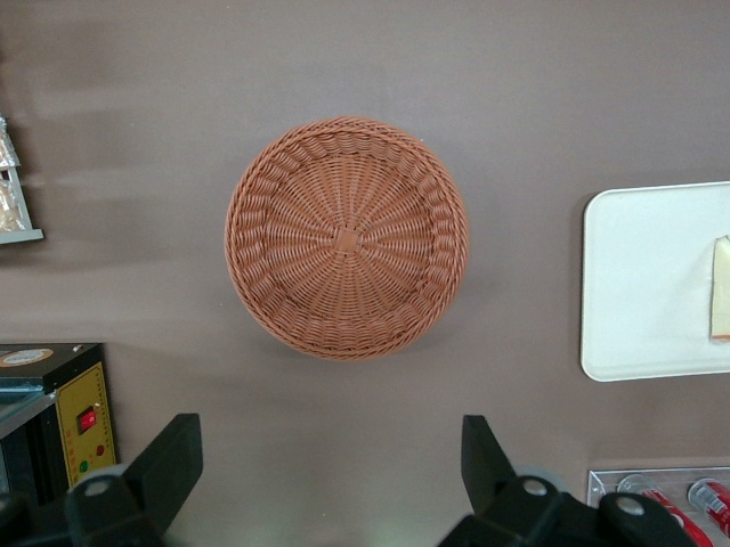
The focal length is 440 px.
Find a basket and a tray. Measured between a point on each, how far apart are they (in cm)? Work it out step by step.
Basket: at (345, 238), depth ~ 57.4 cm
Tray: at (643, 284), depth ~ 59.9 cm
Difference across the image ~ 41.0 cm
Depth difference = 59.9 - 57.4 = 2.5 cm
Distance = sqrt(difference across the image**2 + depth difference**2) = sqrt(41.0**2 + 2.5**2) = 41.1 cm
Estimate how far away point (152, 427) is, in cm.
63.6
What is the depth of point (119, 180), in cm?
56.9
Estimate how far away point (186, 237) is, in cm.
58.4
